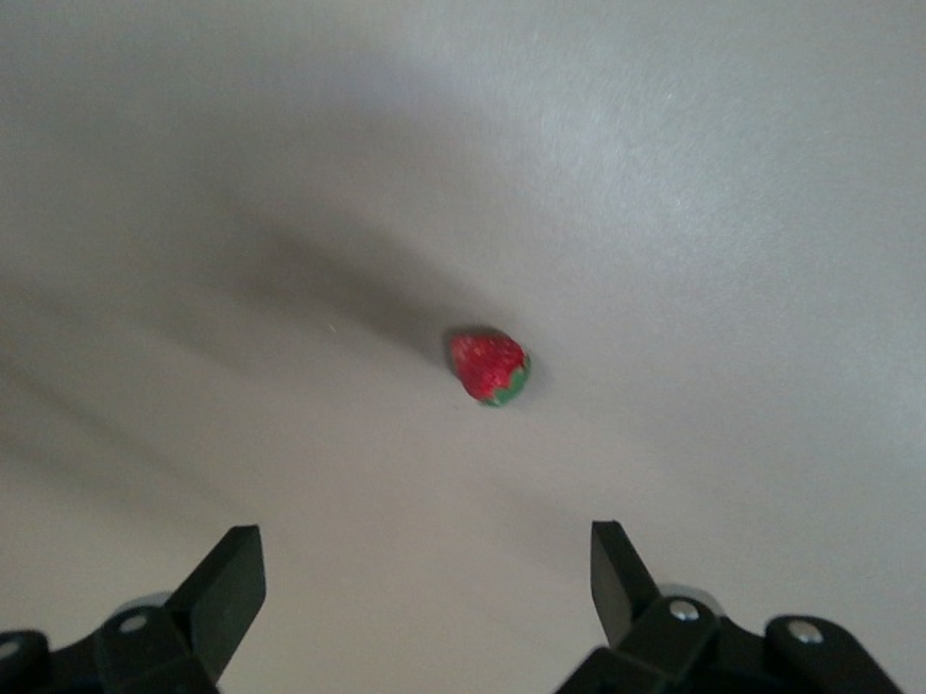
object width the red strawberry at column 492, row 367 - 3.3 centimeters
